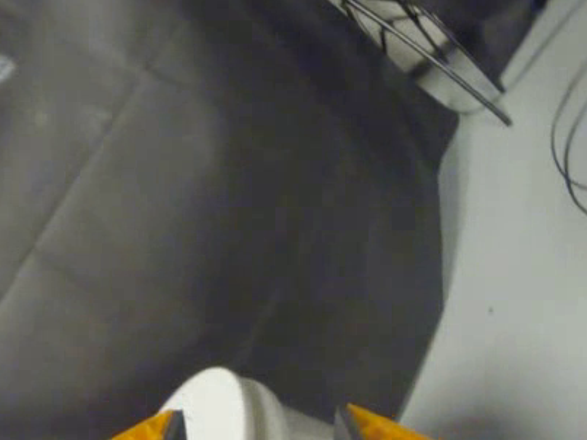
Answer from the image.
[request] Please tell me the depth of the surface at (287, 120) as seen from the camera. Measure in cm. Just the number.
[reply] 70.2
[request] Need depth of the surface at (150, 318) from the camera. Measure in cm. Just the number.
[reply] 58.3
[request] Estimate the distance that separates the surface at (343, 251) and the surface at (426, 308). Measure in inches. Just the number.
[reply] 7.3
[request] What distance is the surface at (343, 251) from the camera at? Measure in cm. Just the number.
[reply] 70.9
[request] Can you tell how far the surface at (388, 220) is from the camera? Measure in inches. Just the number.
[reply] 29.6
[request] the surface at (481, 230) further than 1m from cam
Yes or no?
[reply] No
